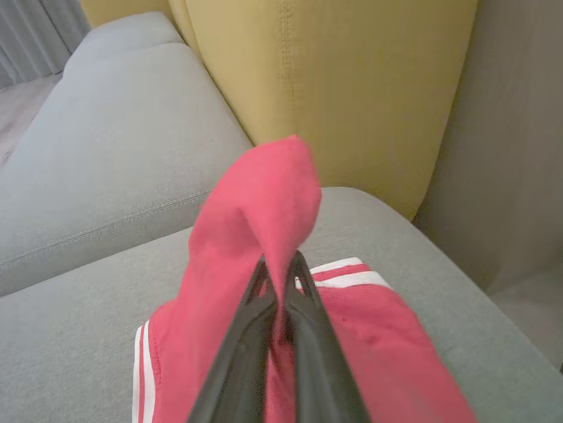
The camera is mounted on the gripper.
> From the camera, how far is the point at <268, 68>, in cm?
41.9
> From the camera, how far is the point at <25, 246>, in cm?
43.4
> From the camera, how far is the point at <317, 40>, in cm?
35.8
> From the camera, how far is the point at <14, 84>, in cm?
275.9
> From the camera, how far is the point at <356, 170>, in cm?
49.1
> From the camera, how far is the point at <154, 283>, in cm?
29.9
